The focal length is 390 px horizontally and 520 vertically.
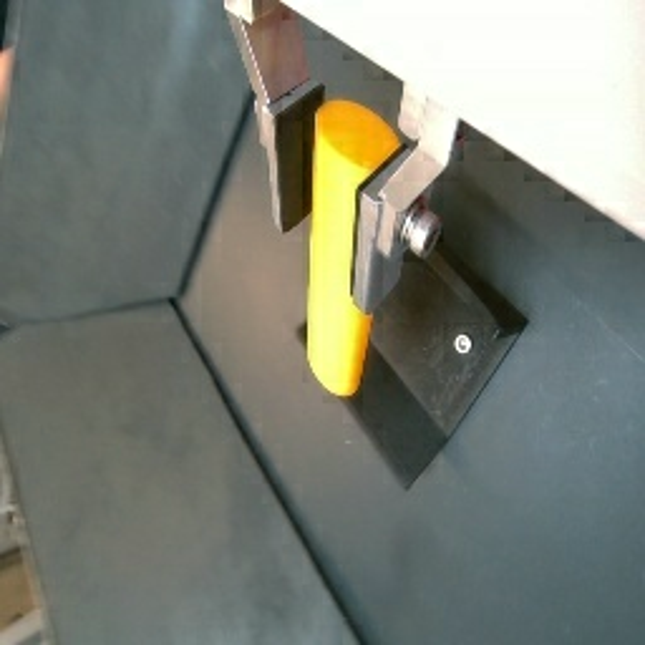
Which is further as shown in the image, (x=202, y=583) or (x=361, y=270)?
(x=202, y=583)

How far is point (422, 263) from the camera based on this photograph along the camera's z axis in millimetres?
275

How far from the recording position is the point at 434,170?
0.102 meters

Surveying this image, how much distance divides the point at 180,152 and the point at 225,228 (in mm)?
71

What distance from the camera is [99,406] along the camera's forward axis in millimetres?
414

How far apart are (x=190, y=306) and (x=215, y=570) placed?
21.4cm

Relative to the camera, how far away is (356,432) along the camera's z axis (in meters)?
0.320

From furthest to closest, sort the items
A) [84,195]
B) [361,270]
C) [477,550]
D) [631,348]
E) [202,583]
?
[84,195], [202,583], [477,550], [631,348], [361,270]

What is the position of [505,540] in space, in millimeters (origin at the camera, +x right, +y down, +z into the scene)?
(123, 106, 253)

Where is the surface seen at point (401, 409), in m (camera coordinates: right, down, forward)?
(0.061, 0.046, 0.277)

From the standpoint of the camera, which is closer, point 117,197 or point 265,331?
point 265,331

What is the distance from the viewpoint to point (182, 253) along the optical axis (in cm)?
43.3

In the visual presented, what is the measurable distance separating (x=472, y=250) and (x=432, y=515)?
0.143 metres

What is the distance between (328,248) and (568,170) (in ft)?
0.288

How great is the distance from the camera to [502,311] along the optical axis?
22.1 cm

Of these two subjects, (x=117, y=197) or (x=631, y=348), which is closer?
(x=631, y=348)

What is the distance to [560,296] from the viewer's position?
23.2 cm

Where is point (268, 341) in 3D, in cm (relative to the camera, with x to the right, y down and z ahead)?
(-4.5, 1.4, 37.6)

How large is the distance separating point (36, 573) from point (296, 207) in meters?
0.384

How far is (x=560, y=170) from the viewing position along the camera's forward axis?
6.3 centimetres

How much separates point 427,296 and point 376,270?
0.537 feet

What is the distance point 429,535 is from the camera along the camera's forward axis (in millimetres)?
285

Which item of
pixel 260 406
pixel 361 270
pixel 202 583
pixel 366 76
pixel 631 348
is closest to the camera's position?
pixel 361 270
